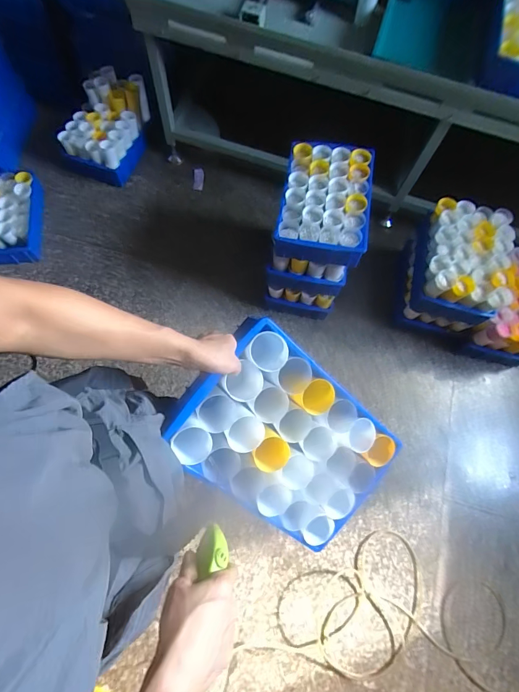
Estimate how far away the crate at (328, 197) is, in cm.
111.1
